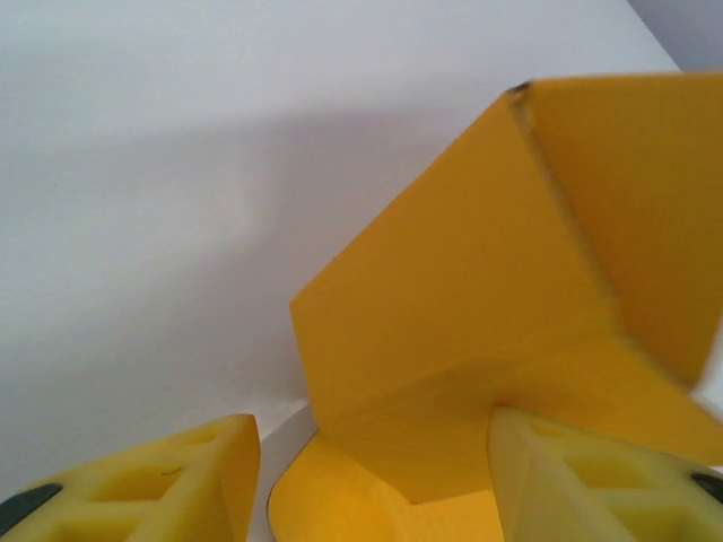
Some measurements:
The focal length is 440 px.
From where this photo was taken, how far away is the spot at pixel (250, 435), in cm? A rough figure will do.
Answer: 9 centimeters.
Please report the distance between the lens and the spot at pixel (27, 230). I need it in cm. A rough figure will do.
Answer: 14 centimeters.
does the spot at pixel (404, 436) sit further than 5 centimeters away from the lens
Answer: Yes.
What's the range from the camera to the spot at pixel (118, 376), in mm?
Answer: 138 millimeters.
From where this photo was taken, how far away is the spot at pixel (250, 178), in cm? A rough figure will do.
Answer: 19 centimeters.
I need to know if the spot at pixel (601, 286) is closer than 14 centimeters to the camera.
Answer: Yes.
